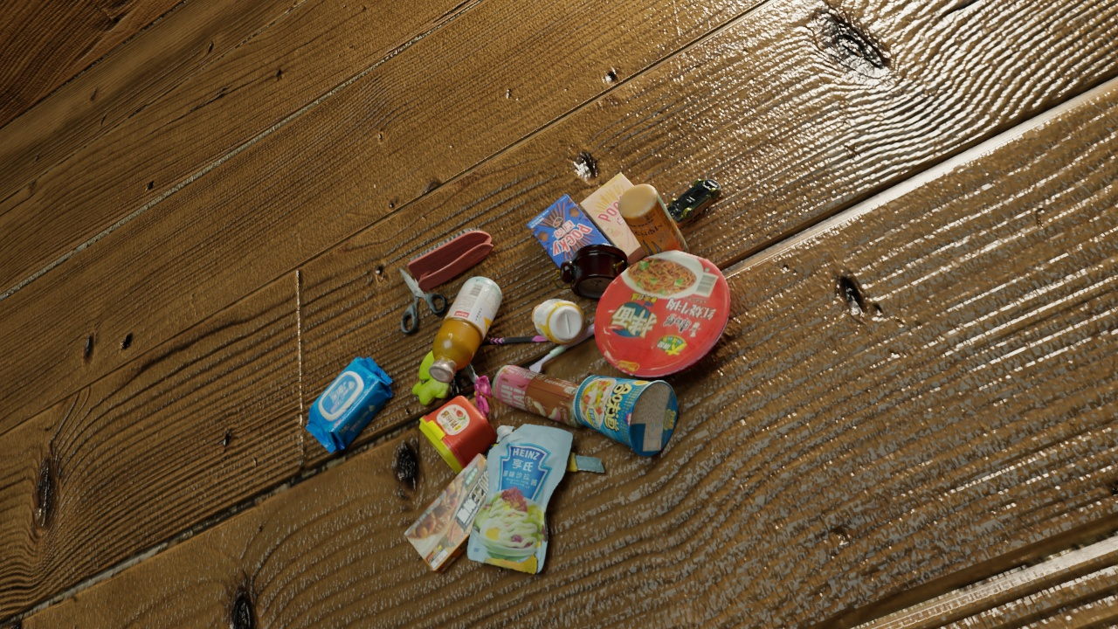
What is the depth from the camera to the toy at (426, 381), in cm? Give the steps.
Edges: (424, 357), (446, 396)
Physical span across the view ≈ 7.2 cm
Span in the image = sqrt((446 - 424)^2 + (396 - 357)^2) = 45 px
Focal length ≈ 800 px
Depth = focal length * physical span / span in the image = 800 * 7.2 / 45 = 128.0 cm
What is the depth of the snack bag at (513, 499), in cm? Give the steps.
Edges: (534, 424), (502, 567)
Physical span across the view ≈ 19.2 cm
Span in the image = sqrt((534 - 502)^2 + (567 - 424)^2) = 147 px
Depth = focal length * physical span / span in the image = 800 * 19.2 / 147 = 104.5 cm
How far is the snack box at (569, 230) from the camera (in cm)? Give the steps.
Edges: (565, 194), (604, 244)
Physical span across the view ≈ 10.2 cm
Span in the image = sqrt((604 - 565)^2 + (244 - 194)^2) = 63 px
Depth = focal length * physical span / span in the image = 800 * 10.2 / 63 = 129.5 cm
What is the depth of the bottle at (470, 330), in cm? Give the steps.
Edges: (492, 279), (434, 379)
Physical span across the view ≈ 17.6 cm
Span in the image = sqrt((492 - 434)^2 + (379 - 279)^2) = 116 px
Depth = focal length * physical span / span in the image = 800 * 17.6 / 116 = 121.4 cm
